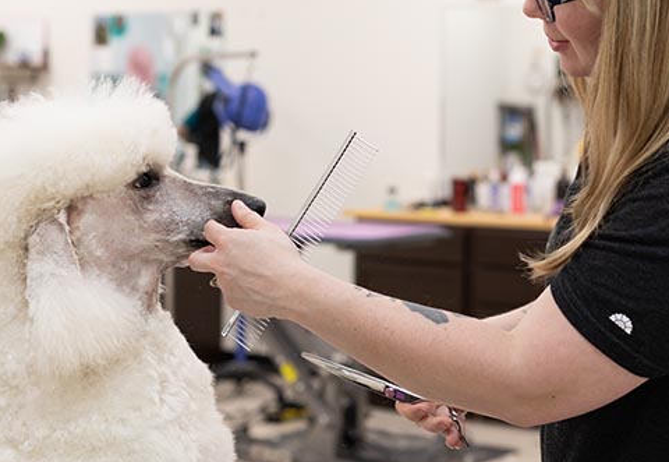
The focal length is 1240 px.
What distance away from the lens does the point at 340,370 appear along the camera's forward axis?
156 centimetres

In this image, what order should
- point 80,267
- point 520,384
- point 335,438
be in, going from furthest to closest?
point 335,438 → point 80,267 → point 520,384

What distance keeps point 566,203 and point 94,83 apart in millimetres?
591

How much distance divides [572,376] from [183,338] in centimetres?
55

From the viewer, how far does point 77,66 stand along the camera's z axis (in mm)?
7256

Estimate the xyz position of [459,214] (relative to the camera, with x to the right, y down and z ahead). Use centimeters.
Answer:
(56, -7, 551)

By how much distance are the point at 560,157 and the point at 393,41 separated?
1.07 m

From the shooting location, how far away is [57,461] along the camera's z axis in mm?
1355

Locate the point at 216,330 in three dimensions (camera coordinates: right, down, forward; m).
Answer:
(-0.59, 0.50, 6.24)

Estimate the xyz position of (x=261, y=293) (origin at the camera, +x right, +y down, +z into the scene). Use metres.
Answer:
(-0.07, 0.06, 1.26)

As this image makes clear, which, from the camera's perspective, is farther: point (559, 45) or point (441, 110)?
point (441, 110)

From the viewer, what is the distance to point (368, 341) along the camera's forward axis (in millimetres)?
1225

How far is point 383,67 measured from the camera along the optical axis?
20.2 feet

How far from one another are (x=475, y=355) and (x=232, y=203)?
0.38 meters

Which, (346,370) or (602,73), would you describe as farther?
(346,370)

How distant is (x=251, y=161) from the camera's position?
658cm

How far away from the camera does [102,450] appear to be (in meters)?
1.36

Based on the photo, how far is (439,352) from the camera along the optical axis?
121 cm

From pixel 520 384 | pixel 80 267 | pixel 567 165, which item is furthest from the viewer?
pixel 567 165

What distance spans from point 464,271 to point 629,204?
4177 millimetres

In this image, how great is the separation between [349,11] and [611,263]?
5229 mm

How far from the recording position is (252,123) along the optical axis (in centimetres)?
575

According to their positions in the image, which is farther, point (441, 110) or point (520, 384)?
point (441, 110)
